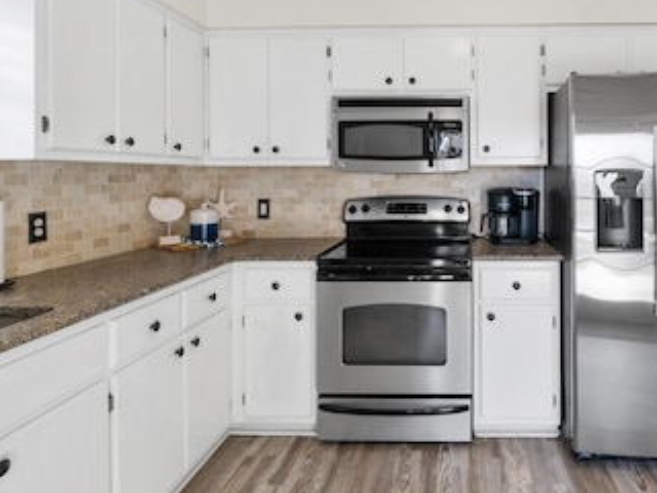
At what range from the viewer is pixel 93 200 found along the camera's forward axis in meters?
2.85

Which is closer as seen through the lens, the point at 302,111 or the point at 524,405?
the point at 524,405

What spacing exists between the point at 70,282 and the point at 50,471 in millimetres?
758

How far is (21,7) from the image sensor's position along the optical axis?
1972 mm

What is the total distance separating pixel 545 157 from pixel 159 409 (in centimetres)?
215

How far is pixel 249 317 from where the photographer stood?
2.82m

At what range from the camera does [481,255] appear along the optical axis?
249 cm

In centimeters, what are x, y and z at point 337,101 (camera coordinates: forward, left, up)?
(292, -8, 84)

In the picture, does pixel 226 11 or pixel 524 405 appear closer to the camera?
pixel 524 405

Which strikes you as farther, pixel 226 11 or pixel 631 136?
pixel 226 11

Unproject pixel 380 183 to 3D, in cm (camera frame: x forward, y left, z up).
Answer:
(319, -35, 40)

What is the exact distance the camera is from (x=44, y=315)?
177 centimetres

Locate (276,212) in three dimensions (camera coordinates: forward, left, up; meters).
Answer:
(3.38, 0.28, 0.23)

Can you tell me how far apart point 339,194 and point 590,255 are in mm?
1605

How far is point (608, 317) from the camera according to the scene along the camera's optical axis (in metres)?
2.17

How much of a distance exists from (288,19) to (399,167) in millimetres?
1069

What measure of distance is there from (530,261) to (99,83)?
2.04m

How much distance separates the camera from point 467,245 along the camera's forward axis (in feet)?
9.18

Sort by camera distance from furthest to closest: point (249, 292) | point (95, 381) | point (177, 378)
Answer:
point (249, 292)
point (177, 378)
point (95, 381)

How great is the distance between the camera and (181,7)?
9.22ft

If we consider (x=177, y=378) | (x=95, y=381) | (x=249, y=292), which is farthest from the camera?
(x=249, y=292)

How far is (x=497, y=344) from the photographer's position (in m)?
2.51

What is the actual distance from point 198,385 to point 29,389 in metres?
0.94
